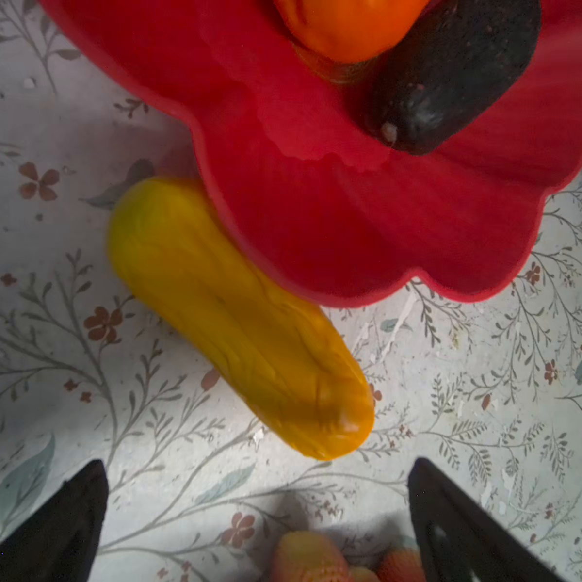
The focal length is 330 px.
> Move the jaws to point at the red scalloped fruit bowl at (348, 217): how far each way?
Right: 4.1 centimetres / up: 5.1 centimetres
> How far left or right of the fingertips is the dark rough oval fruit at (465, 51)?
Right: 8.5 centimetres
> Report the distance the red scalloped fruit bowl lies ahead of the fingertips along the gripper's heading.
7.7 centimetres
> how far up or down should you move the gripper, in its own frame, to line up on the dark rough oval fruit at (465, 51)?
Up: 10.9 centimetres
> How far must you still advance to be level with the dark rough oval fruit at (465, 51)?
9.4 centimetres
